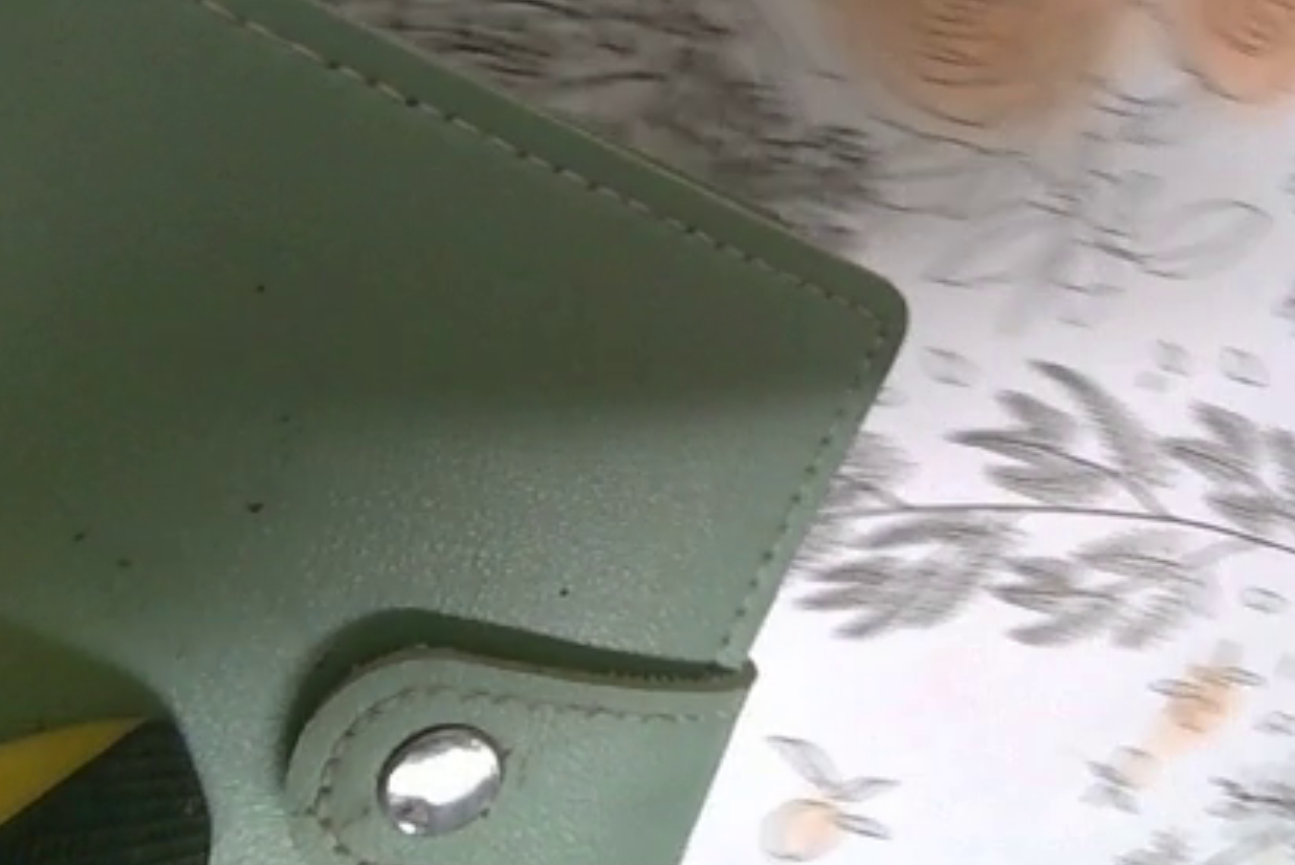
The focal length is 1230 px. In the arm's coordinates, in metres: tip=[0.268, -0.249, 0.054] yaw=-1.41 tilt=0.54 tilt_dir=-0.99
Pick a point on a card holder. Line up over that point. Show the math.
Card holder: pixel (315, 479)
Where the gripper would land: (740, 720)
Gap right in the picture ≈ -0.030 m
Gap up in the picture ≈ 0.026 m
Picture right, in the arm's axes = (cos(yaw), sin(yaw)) = (cos(-1.41), sin(-1.41)) = (0.160, -0.987)
Picture up, in the arm's axes = (-sin(yaw), cos(yaw)) = (0.987, 0.160)
Move = gap right × picture right + gap up × picture up = -0.030 × (0.160, -0.987) + 0.026 × (0.987, 0.160) = (0.021, 0.034) m
Target = tip + move = (0.268, -0.249) + (0.021, 0.034) = (0.289, -0.215) m
Length of the move = √(0.021² + 0.034²) = 0.040 m
Lined up already (within 0.02 m)? 0.040 ≥ 0.02, so no
